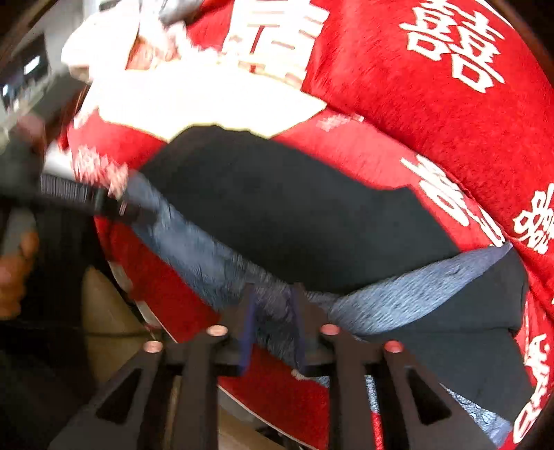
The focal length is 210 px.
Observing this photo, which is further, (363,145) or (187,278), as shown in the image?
(363,145)

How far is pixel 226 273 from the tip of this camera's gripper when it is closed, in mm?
58

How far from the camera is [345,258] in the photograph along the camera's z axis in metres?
0.182

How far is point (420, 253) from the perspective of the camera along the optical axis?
18.5 cm

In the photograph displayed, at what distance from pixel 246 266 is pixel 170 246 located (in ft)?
0.247

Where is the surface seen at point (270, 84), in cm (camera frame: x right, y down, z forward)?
(-0.3, -39.6, 45.2)

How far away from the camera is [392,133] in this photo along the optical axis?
1.250 ft

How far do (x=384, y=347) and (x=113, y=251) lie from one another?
29.2 cm

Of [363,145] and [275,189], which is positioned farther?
[363,145]

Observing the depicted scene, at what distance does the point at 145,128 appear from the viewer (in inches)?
11.61

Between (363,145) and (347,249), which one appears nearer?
(347,249)

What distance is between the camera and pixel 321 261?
0.595 ft

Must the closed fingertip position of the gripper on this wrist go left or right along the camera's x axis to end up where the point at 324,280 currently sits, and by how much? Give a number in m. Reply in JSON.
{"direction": "right", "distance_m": 0.043}

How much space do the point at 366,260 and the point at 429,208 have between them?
19.3 centimetres

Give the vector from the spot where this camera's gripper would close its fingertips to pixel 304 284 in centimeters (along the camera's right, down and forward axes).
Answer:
(2.6, 0.4, 4.3)

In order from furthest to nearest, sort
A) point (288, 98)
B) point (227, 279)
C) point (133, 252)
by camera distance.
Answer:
1. point (288, 98)
2. point (133, 252)
3. point (227, 279)

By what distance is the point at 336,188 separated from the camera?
0.719ft

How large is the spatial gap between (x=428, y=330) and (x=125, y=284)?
33.9 cm

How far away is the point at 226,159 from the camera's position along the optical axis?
0.797 ft

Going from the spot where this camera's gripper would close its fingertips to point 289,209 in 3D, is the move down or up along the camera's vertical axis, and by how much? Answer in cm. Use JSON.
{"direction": "up", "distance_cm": 6.2}

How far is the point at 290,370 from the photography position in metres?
0.151

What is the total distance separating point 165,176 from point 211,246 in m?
0.121

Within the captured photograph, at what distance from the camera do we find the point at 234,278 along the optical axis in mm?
170

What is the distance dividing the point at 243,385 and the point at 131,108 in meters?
0.530

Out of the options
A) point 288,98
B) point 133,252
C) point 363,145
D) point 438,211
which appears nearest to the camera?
point 133,252

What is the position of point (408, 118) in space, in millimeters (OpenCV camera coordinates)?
(284, -245, 326)

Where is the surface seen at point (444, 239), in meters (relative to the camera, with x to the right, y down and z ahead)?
(0.209, 0.004, 0.195)
